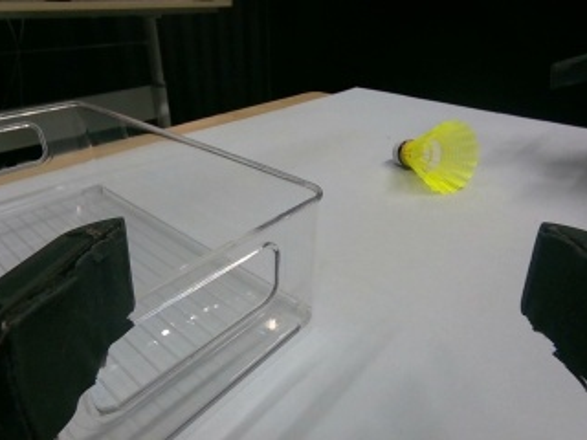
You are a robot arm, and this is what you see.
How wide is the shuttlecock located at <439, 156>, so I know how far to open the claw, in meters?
0.063 m

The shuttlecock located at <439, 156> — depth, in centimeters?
37.9 cm

